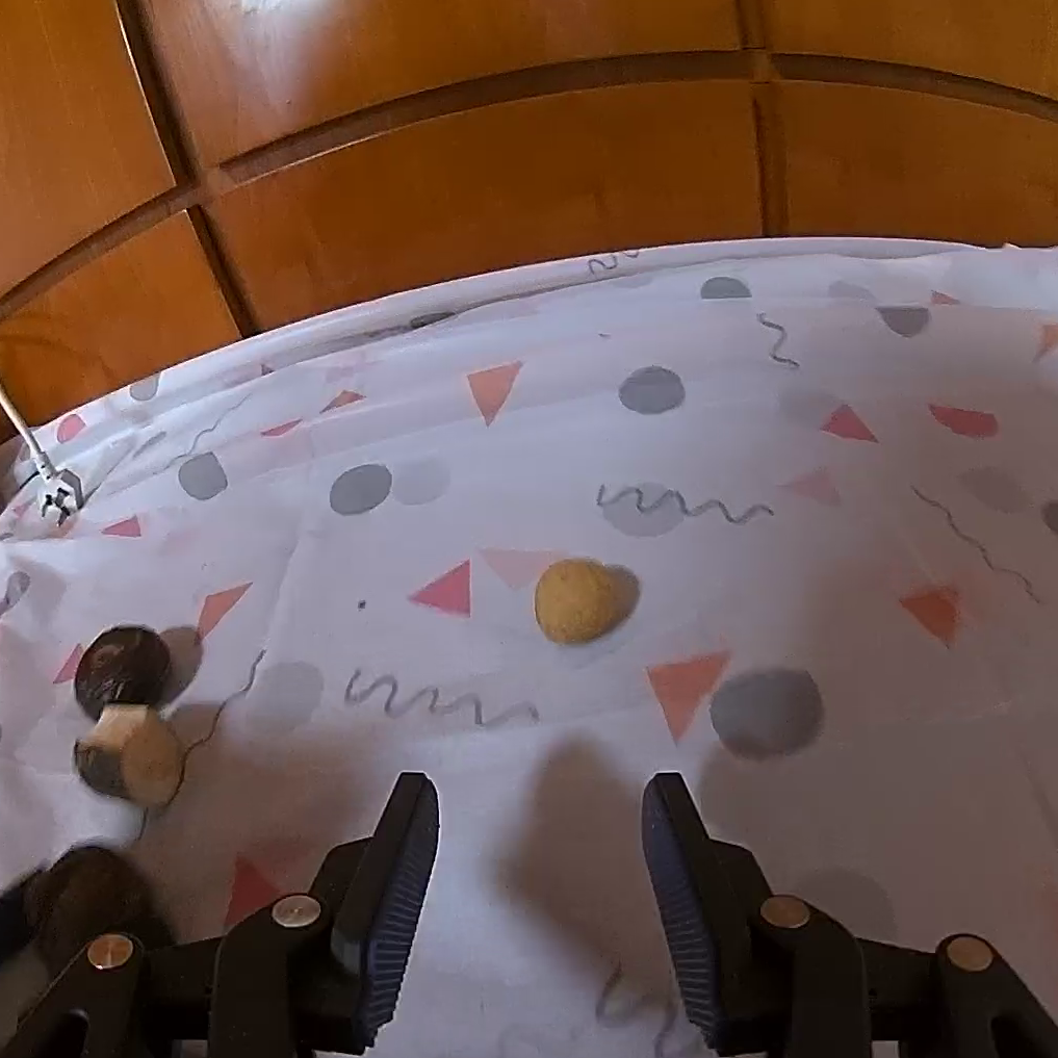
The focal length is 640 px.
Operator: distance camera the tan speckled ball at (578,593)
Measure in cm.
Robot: The camera is 19.2 centimetres from the tan speckled ball at (578,593).
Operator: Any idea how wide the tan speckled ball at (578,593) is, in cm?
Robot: Probably around 2.8 centimetres.
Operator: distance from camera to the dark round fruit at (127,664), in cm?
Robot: Maybe 20.3 centimetres.
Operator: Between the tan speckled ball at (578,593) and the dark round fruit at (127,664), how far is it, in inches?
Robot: About 6.6 inches.
